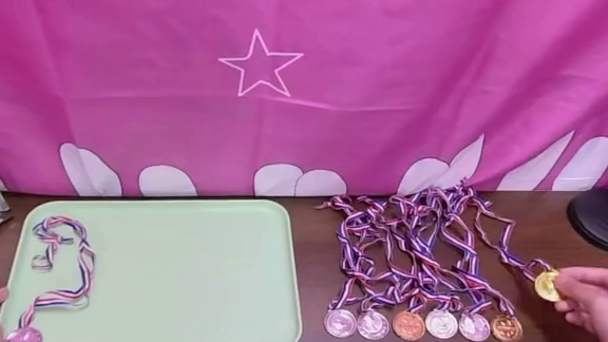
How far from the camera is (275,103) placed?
52.6 cm

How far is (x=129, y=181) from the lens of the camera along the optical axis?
0.617m

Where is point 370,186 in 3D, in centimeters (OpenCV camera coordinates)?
(8.7, 2.4, 67.9)

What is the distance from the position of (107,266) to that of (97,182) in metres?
0.113

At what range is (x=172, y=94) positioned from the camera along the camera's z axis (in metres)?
0.511

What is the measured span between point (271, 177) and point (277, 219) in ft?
0.190

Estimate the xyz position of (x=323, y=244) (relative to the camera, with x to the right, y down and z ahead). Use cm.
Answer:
(2.3, 10.0, 62.4)

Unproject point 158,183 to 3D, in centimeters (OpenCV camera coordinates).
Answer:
(-17.9, 1.8, 63.2)

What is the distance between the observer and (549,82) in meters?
0.585

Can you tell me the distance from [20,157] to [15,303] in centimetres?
18.0

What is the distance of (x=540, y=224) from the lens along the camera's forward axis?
0.724 meters

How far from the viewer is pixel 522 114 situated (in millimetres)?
631

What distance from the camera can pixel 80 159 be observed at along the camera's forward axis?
567 mm

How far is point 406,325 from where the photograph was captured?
0.558 m

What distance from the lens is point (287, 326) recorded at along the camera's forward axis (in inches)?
20.89
